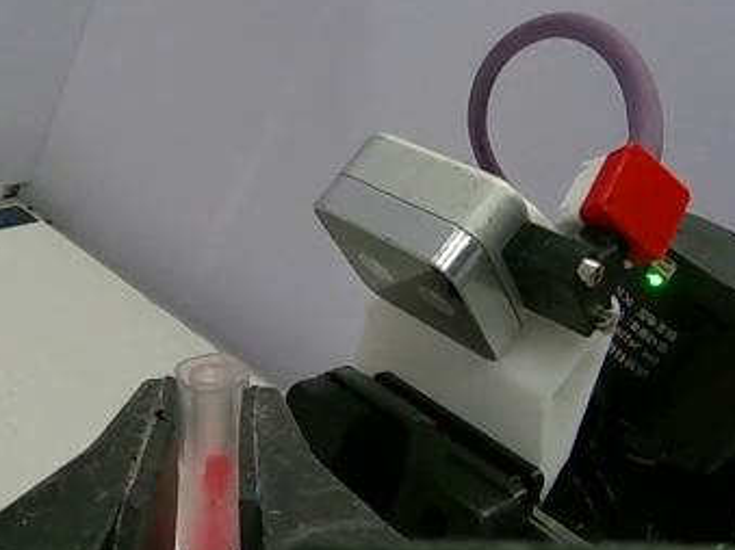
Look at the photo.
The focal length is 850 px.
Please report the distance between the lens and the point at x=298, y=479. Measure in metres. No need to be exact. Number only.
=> 0.10
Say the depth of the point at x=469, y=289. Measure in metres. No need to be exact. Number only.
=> 0.17
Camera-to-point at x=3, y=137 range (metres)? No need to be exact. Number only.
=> 0.87
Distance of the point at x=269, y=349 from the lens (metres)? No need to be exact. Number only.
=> 0.89
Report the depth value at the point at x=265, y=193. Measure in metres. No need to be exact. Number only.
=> 0.86
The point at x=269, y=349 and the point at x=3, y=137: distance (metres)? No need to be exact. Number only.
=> 0.37
